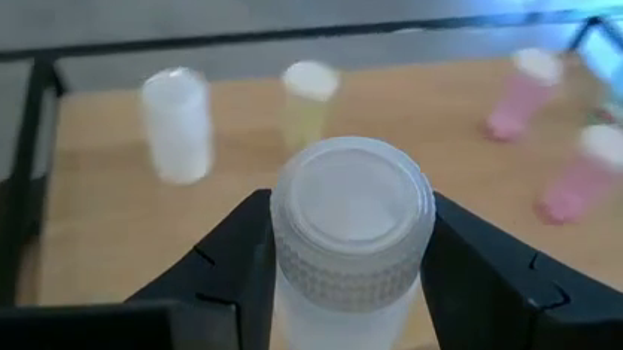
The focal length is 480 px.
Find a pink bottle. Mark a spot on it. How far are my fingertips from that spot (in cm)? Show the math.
Where the fingertips would meet: pixel (349, 220), depth: about 11.0 cm
Pink bottle: pixel (531, 87), depth: about 29.0 cm
Forward = object depth - fingertip depth = 29.0 - 11.0 = 18.0 cm
Right of the fingertips: about 12.7 cm
Down from the fingertips: about -4.9 cm
Straight-line distance = sqrt(forward^2 + right^2 + down^2) = sqrt(18.0^2 + 12.7^2 + (-4.9)^2) = 22.6 cm
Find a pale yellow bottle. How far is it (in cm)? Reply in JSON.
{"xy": [309, 78], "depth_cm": 26.0}
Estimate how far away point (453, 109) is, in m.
0.343
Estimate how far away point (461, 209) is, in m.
0.095
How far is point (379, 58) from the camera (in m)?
1.966
